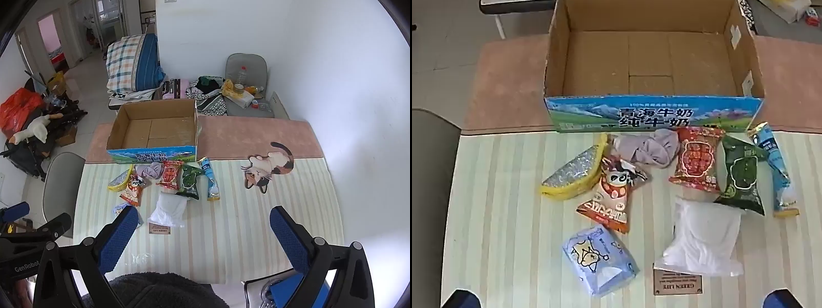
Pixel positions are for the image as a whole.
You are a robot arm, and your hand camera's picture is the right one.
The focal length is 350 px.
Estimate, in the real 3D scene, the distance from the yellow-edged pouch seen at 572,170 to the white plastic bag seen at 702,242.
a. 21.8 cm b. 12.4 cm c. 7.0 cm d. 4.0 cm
a. 21.8 cm
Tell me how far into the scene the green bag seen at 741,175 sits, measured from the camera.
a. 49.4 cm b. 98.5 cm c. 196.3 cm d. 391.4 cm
a. 49.4 cm
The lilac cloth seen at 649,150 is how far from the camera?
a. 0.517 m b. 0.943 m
a. 0.517 m
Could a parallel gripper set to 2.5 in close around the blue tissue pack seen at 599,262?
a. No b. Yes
a. No
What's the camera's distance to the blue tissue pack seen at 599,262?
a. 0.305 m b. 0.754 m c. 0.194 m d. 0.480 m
d. 0.480 m
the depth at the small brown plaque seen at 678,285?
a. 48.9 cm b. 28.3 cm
a. 48.9 cm
